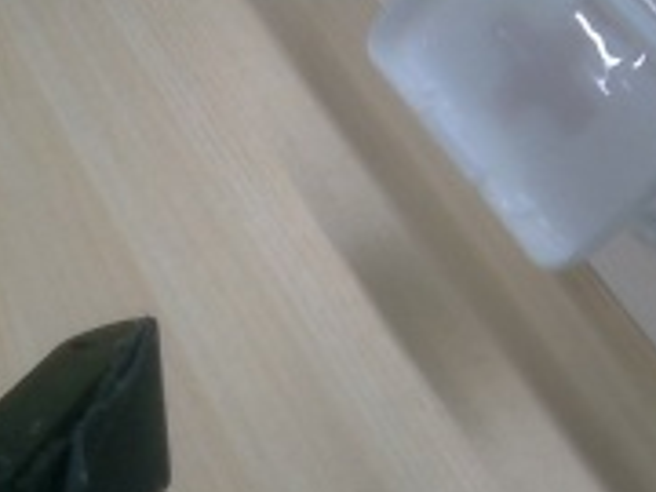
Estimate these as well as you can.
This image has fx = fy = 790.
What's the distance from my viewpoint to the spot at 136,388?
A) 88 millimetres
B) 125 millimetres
A
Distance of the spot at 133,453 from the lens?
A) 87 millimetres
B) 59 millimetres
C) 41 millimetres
A
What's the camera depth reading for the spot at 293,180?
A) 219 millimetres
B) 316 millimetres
A
